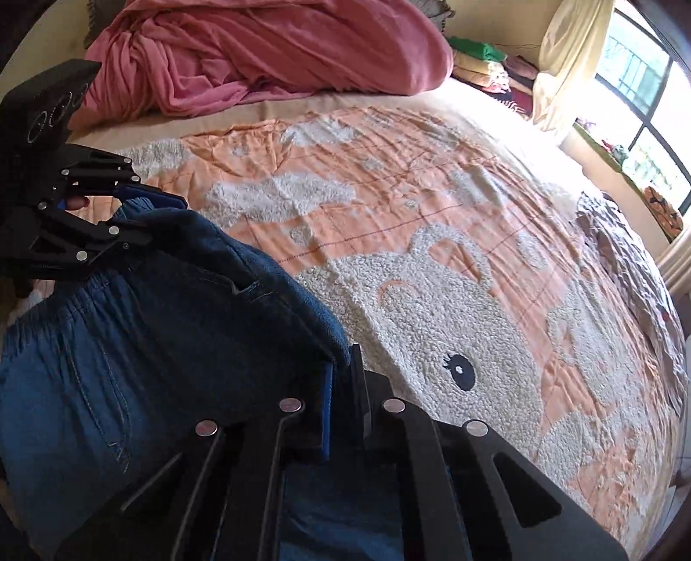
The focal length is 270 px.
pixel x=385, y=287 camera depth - 22.2 centimetres
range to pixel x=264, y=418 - 6.9 centimetres
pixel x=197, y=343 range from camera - 12.8 centimetres
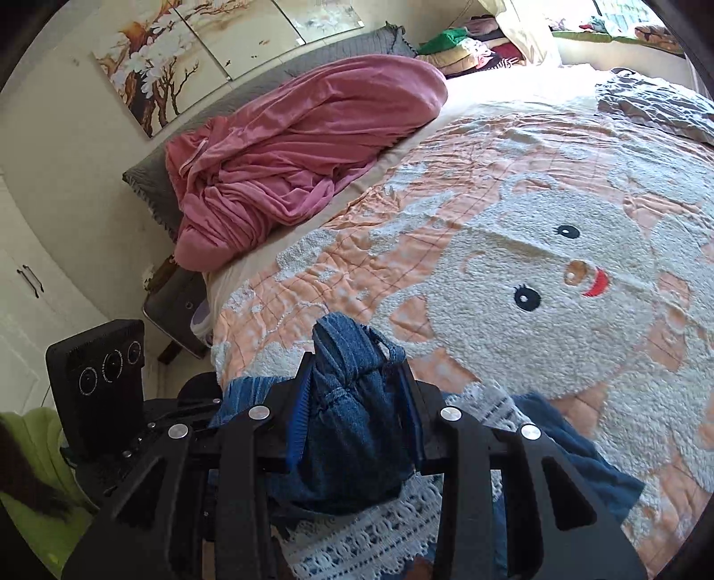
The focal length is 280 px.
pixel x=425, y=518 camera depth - 11.9 centimetres
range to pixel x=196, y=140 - 98.5 centimetres
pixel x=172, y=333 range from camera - 123.4 centimetres
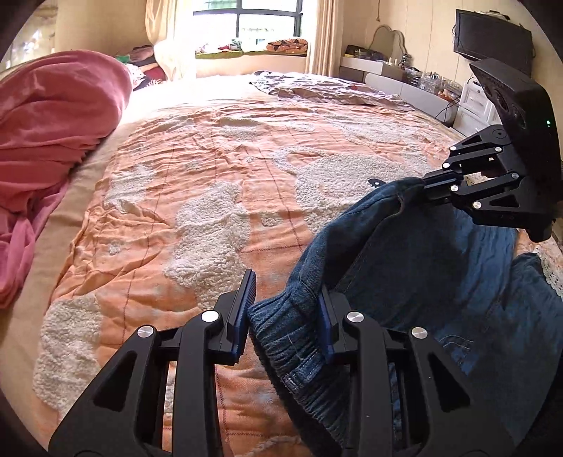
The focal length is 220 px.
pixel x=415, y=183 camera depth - 15.4 centimetres
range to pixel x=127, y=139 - 41.2 centimetres
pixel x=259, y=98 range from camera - 64.1 centimetres
